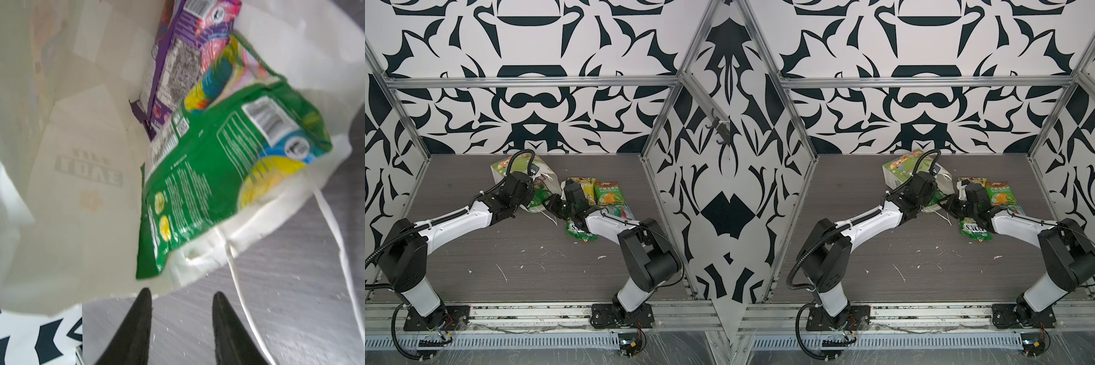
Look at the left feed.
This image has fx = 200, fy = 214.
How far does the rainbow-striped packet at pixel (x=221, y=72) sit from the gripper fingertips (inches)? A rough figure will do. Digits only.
6
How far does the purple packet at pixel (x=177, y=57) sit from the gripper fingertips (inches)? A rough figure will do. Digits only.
8
